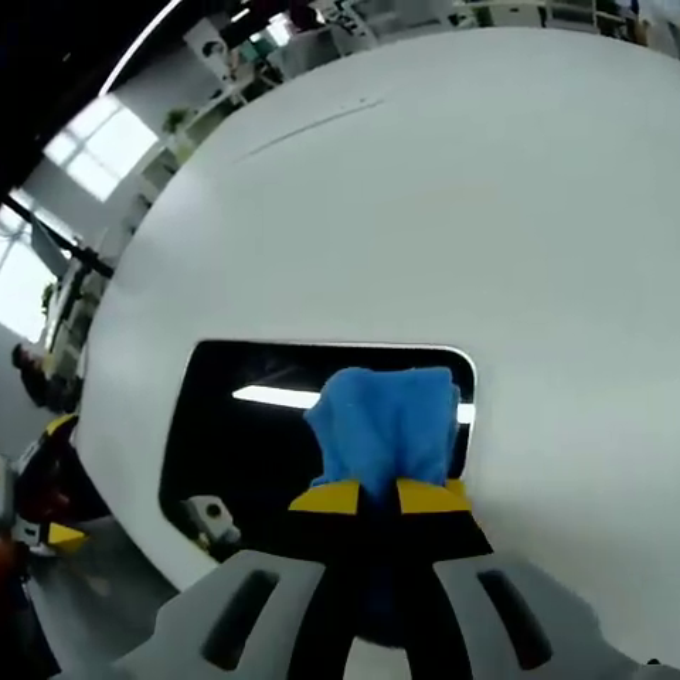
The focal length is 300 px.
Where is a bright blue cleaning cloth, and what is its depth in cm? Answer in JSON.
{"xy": [383, 425], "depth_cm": 11.2}
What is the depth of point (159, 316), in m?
0.310
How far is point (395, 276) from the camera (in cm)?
18.1
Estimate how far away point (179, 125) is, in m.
2.580
